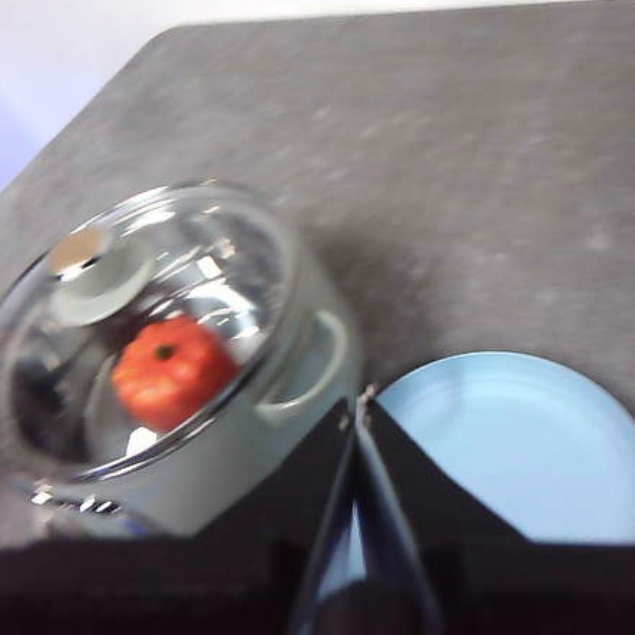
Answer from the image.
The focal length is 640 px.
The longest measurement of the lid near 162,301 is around 22.8 cm.
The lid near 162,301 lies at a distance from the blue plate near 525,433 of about 29.9 cm.
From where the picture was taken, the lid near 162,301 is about 52.6 cm away.
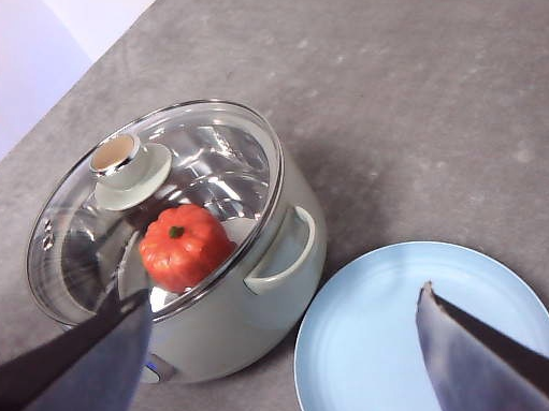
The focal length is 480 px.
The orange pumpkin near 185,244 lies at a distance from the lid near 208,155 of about 12.4 cm.
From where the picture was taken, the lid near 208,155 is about 49.9 cm away.
